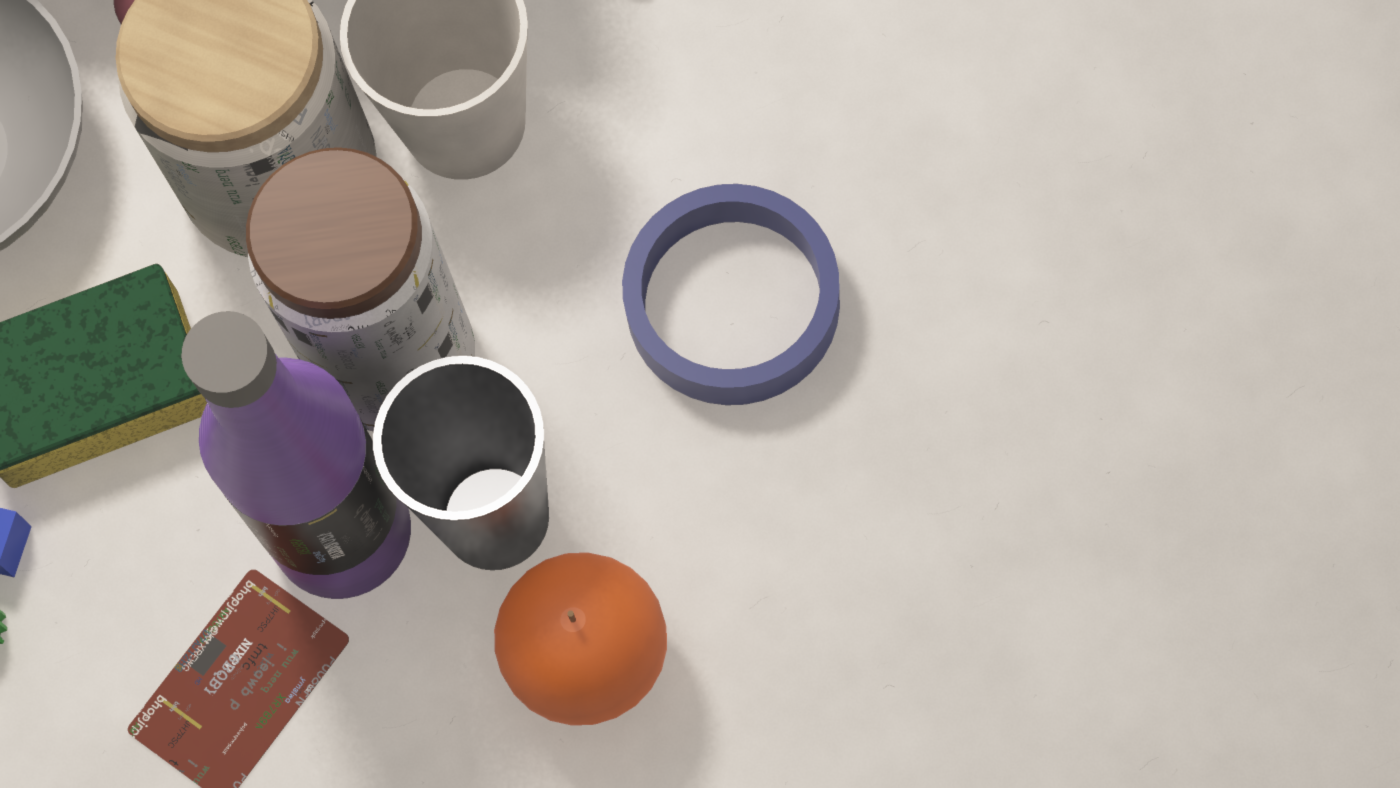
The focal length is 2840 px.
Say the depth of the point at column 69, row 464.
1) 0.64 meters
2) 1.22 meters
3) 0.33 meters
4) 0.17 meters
2) 1.22 meters
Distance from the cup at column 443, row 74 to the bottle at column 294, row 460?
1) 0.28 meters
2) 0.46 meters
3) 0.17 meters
1) 0.28 meters
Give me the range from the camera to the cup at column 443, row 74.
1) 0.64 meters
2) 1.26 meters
2) 1.26 meters
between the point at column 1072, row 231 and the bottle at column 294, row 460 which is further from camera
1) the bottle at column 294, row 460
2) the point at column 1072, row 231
2) the point at column 1072, row 231
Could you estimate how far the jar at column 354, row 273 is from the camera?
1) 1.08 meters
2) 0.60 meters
1) 1.08 meters
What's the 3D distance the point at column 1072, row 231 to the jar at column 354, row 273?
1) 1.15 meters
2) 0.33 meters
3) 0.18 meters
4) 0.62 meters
2) 0.33 meters
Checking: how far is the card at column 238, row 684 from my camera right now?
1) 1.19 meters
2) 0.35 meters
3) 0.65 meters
1) 1.19 meters
